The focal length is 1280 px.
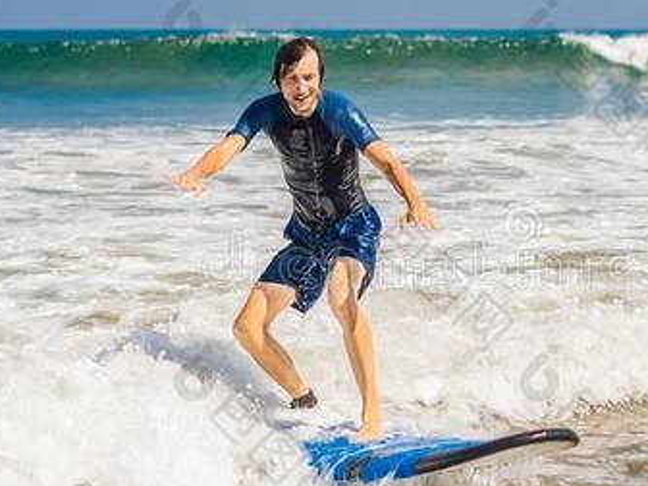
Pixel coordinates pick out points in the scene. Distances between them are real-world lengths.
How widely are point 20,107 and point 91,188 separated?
40.0 ft

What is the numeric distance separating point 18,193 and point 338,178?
691cm

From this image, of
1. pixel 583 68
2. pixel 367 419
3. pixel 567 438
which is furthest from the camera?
pixel 583 68

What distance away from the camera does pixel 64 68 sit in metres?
33.5

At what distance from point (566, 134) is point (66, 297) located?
35.2 ft

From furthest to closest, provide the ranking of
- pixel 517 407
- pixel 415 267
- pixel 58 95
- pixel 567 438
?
pixel 58 95
pixel 415 267
pixel 517 407
pixel 567 438

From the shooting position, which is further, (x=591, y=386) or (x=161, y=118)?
(x=161, y=118)

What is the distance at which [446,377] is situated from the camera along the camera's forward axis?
6.81 m

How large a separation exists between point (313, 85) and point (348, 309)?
3.04 ft

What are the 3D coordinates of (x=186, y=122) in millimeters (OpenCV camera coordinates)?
(-2159, -1895, 20402)

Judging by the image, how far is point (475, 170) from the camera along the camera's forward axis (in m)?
13.6

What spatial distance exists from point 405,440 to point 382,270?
3.71 m

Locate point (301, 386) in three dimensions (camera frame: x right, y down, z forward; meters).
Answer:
(-0.10, 0.65, 5.79)

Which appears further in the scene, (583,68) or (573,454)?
(583,68)

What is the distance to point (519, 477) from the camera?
17.0 ft

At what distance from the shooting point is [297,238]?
18.5 feet

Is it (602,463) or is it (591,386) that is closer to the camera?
(602,463)

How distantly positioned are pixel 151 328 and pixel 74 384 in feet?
4.57

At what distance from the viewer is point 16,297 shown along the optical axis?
26.0 feet

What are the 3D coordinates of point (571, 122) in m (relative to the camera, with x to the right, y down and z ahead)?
(3.79, -1.85, 19.45)

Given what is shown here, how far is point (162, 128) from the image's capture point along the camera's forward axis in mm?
19052

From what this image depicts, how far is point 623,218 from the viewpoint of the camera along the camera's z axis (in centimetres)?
1056

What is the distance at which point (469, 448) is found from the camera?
4.57 meters
